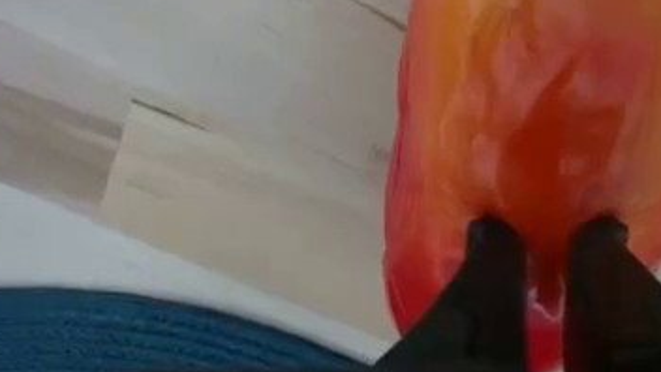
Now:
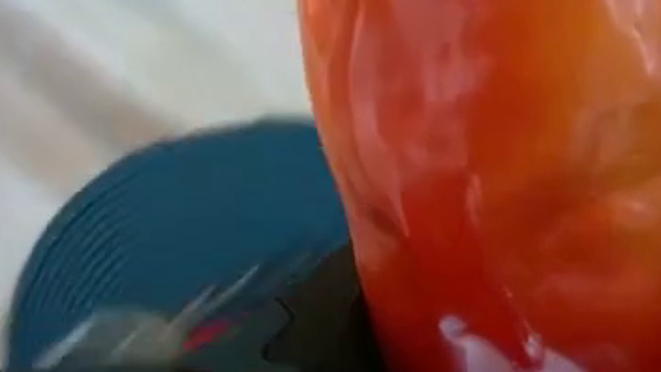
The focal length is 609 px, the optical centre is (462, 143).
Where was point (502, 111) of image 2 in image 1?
moved
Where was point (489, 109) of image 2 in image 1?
moved
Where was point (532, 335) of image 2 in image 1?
moved
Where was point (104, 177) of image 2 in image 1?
out of view
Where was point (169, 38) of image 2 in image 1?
out of view
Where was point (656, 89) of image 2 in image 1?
moved
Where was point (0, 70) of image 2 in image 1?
out of view
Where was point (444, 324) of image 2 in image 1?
moved
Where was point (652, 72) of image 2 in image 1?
moved
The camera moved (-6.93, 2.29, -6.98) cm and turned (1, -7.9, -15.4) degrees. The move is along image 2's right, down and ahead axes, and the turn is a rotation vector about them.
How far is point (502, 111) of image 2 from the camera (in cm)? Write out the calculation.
Match in image 1: it moved, so can't triangulate
Estimated depth ≈ 6.2 cm
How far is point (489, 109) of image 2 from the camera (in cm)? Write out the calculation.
Match in image 1: it moved, so can't triangulate
Estimated depth ≈ 6.3 cm
